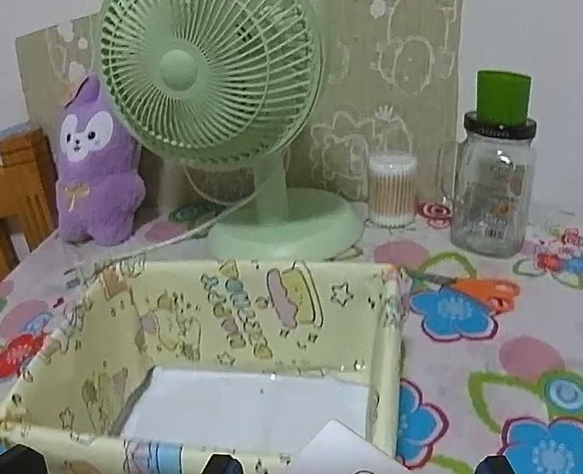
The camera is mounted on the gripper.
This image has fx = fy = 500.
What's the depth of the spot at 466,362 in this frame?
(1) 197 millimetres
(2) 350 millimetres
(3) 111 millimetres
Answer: (2)
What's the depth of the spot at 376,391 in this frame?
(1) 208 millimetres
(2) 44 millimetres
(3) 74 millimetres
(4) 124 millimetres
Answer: (1)
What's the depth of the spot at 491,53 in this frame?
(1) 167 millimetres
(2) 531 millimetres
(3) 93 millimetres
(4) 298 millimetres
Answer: (2)
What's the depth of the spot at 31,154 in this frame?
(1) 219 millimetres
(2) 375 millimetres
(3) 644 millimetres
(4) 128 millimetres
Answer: (3)
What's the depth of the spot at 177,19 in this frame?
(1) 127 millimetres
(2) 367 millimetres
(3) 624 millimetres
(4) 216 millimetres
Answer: (2)
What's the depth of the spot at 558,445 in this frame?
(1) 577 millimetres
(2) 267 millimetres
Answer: (2)
